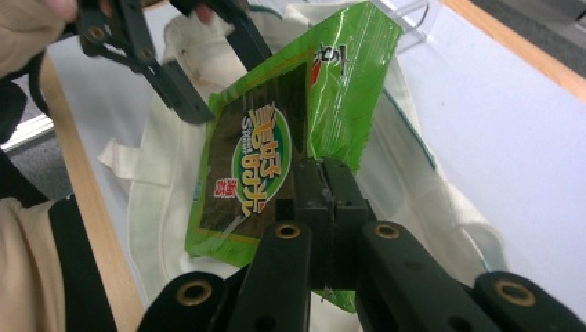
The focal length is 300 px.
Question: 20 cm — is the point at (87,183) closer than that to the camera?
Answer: No.

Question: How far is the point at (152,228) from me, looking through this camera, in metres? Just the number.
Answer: 0.220

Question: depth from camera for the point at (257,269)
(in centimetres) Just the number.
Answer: 5.9

